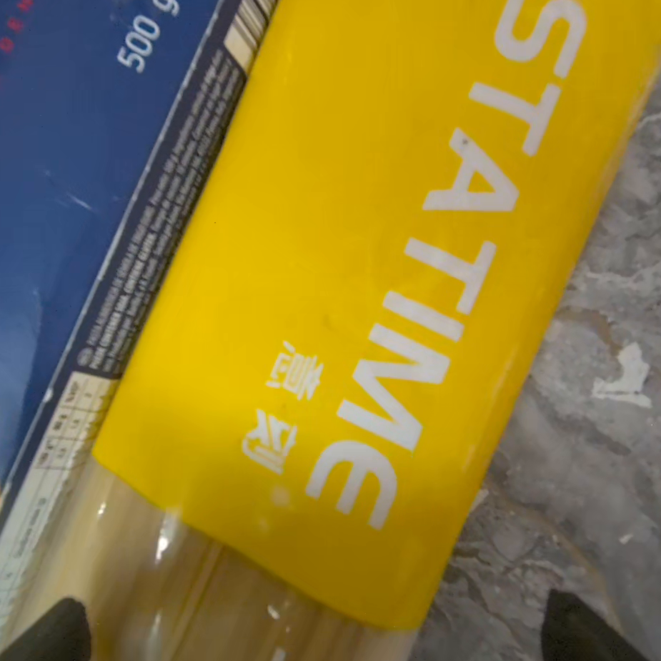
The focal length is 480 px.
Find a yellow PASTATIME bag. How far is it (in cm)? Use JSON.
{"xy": [454, 71], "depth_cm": 8.9}
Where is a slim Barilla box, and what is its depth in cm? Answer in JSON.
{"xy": [11, 193], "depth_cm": 9.2}
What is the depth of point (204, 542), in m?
0.09
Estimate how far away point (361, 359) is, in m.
0.09
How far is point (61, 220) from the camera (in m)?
0.09
